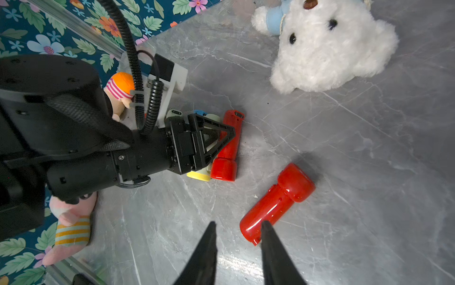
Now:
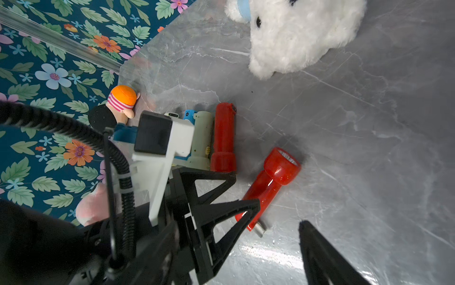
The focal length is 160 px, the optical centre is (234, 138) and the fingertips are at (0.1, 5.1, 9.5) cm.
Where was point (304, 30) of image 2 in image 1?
[338, 55]
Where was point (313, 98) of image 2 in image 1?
[331, 120]
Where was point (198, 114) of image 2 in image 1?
[206, 116]
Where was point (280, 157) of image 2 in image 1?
[296, 173]
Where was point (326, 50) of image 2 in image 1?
[351, 77]
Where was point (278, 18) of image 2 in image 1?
[315, 39]
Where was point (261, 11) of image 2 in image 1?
[299, 29]
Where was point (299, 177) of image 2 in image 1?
[311, 196]
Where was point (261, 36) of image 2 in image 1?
[294, 53]
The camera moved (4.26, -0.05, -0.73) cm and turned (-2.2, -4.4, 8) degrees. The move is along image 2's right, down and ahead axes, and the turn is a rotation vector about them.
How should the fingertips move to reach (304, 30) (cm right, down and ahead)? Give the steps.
Match in image 1: (338, 55)
Lens distortion: small
With the camera's turn undone = (338, 55) rotated by (2.2, 4.4, -8) degrees = (345, 27)
Shift in x = 345 - 304 = 41 px
Pixels from centre = 345 - 234 = 111 px
Depth = (focal length · move right - pixels from centre · move ahead) / shift = (160 · 4.26 - 111 · (-0.73)) / 41 = (681.6 - (-81.03)) / 41 = 762.63 / 41 = 18.6 cm
Right of the camera ≈ 8.1 cm
Down from the camera ≈ -11.8 cm
Offset = (right, down, depth) - fingertips = (8.1, -11.8, 18.6) - (0.1, 5.1, 9.5) = (8.0, -16.9, 9.1) cm
Between the fingers? no
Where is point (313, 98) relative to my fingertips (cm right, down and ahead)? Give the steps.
Match in image 1: (331, 120)
Lens distortion: small
With the camera's turn undone = (331, 120) rotated by (2.2, 4.4, -8) degrees = (345, 98)
Shift in x = 345 - 313 = 32 px
Pixels from centre = 345 - 234 = 111 px
Depth = (focal length · move right - pixels from centre · move ahead) / shift = (160 · 4.26 - 111 · (-0.73)) / 32 = (681.6 - (-81.03)) / 32 = 762.63 / 32 = 23.8 cm
Right of the camera ≈ 11.8 cm
Down from the camera ≈ -5.6 cm
Offset = (right, down, depth) - fingertips = (11.8, -5.6, 23.8) - (0.1, 5.1, 9.5) = (11.7, -10.7, 14.3) cm
Between the fingers? no
